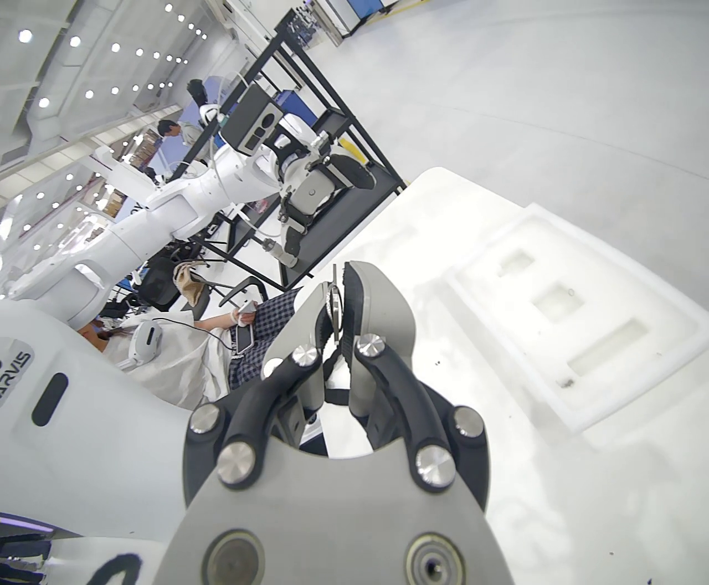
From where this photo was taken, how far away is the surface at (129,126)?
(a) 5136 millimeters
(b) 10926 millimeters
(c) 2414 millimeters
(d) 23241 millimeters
(a) 5136 millimeters
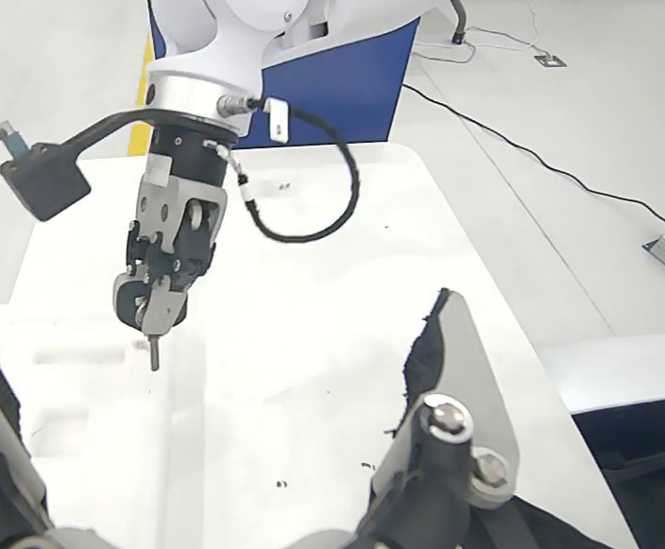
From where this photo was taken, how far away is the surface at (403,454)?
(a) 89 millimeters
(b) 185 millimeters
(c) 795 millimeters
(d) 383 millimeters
(a) 89 millimeters
